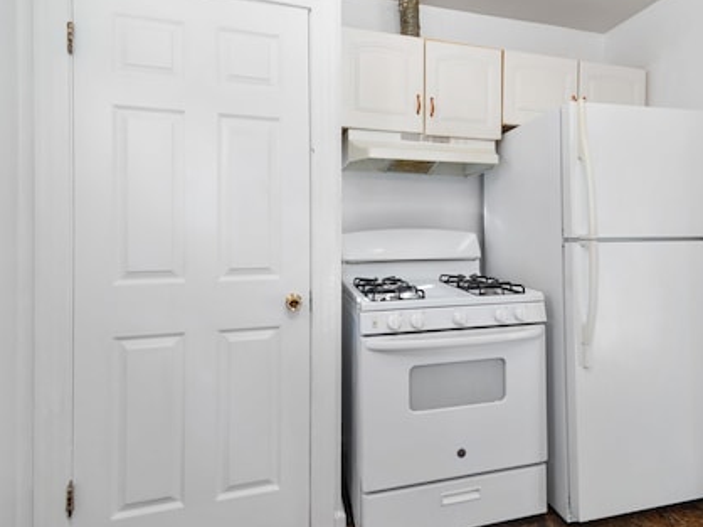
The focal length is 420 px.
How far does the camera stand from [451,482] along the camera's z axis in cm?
168

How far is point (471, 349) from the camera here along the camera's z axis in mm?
1667

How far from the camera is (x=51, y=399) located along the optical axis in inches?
61.9

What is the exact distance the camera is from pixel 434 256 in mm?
2305

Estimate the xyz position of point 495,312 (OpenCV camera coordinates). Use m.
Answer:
(0.60, 0.19, 1.67)

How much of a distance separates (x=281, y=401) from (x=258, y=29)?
1441 millimetres

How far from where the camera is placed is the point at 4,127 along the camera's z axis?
1.43m

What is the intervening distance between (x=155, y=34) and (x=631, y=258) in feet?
6.62

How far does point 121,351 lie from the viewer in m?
1.62

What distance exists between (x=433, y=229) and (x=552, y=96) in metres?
0.98

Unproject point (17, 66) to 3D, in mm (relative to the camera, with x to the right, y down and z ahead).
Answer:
(-1071, -650, 1472)

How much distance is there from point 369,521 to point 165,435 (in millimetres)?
807

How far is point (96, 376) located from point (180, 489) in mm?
509

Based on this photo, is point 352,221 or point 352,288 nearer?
point 352,288

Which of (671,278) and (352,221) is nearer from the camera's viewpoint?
(671,278)

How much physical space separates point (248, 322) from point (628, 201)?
160 centimetres

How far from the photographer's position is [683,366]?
1.67 meters

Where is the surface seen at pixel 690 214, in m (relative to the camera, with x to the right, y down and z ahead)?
(1.46, -0.21, 1.63)

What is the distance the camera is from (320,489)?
5.79ft

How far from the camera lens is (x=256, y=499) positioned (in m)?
1.73
